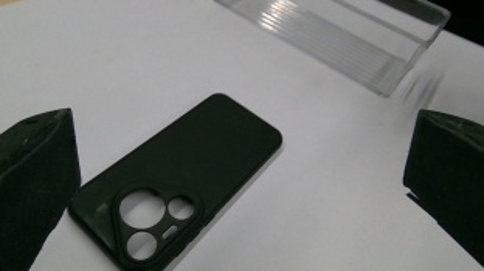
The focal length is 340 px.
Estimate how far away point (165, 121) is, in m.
0.288
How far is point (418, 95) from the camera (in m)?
0.384
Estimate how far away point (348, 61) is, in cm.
40.2
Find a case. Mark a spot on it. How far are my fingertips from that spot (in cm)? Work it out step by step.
Where the fingertips would meet: at (248, 143), depth ≈ 11.4 cm
Case: at (179, 181), depth ≈ 24.1 cm
Forward = object depth - fingertip depth = 24.1 - 11.4 = 12.7 cm
Right of the fingertips ≈ -3.9 cm
Down from the fingertips ≈ 3.6 cm
Distance = √(forward² + right² + down²) = √(12.7² + (-3.9)² + 3.6²) = 13.8 cm
